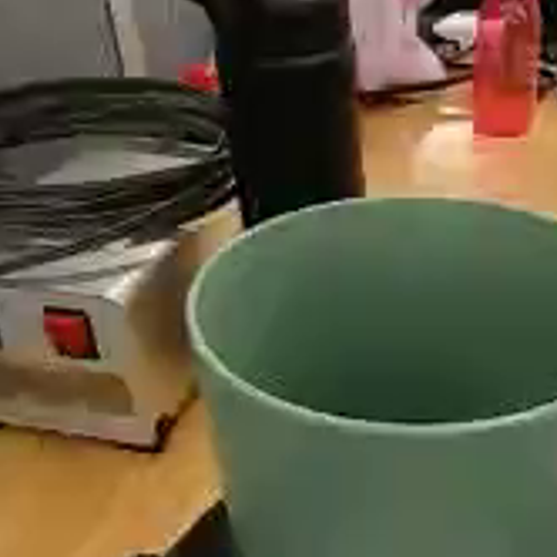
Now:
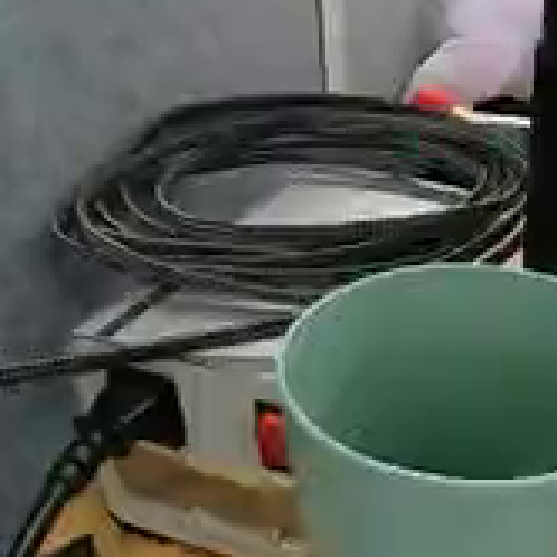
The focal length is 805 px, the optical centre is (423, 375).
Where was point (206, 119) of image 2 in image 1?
[0, 105]
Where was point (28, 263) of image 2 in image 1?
out of view
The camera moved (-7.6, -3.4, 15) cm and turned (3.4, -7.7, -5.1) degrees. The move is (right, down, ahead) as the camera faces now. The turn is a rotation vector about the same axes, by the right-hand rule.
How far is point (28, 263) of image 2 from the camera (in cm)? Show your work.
In image 1: out of view, so can't triangulate
Depth ≈ 39.1 cm
